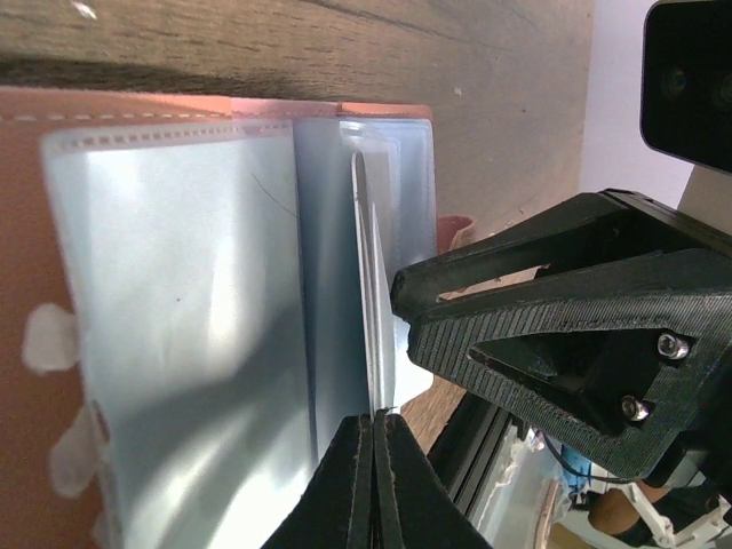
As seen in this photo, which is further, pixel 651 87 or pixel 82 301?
pixel 651 87

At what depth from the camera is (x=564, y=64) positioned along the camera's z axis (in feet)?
1.320

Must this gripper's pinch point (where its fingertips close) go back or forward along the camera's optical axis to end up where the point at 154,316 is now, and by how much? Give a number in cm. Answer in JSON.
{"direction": "back", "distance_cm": 2.3}

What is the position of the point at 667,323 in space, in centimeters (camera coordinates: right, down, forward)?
(7.0, 1.1, 10.5)

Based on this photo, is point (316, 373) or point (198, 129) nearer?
point (198, 129)

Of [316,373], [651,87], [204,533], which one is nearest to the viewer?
[204,533]

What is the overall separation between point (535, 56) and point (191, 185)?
301mm

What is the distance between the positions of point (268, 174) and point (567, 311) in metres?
0.077

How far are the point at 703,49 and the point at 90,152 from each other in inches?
5.47

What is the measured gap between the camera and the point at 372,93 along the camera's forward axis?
130 mm

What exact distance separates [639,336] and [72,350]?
0.410 ft

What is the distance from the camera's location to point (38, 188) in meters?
0.056

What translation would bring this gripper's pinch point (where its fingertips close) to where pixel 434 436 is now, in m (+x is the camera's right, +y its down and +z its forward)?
(0.030, 0.041, 0.119)

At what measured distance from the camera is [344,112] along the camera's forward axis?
4.53 inches

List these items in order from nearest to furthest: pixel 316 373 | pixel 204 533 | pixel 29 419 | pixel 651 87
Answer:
pixel 29 419, pixel 204 533, pixel 316 373, pixel 651 87

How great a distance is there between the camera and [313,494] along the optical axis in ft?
0.204

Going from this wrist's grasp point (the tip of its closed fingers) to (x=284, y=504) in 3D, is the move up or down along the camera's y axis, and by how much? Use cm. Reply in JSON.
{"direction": "down", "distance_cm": 2.0}

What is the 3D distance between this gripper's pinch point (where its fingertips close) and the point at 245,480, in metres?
0.029

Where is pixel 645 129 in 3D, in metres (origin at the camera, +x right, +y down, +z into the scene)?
(0.086, -0.047, 0.139)

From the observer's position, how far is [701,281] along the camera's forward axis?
10.4 centimetres

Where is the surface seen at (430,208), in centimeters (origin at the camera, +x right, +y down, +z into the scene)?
(2.0, -2.3, 14.9)

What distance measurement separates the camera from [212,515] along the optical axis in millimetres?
88

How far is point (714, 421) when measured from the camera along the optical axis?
0.118 meters

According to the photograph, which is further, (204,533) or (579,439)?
(579,439)

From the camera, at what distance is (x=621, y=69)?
22.77 inches

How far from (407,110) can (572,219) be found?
0.063 meters
